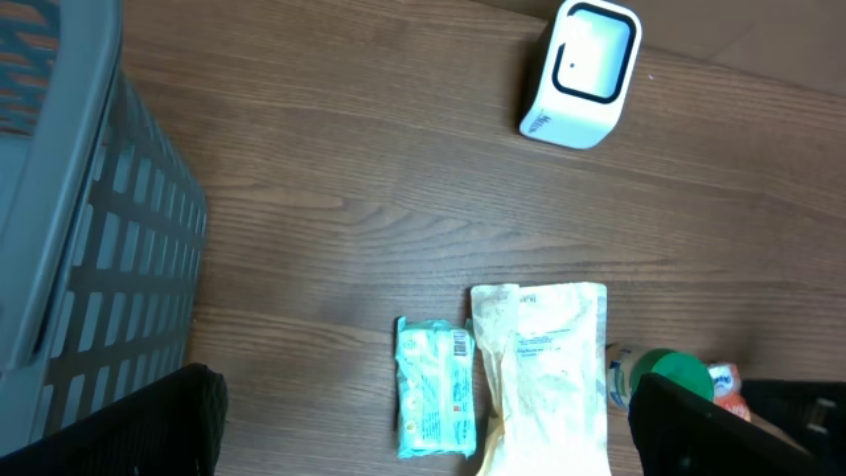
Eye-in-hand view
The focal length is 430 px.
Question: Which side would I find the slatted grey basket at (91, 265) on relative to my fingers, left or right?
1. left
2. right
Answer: 1

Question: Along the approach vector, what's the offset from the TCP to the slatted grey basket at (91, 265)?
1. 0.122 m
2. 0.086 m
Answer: 2

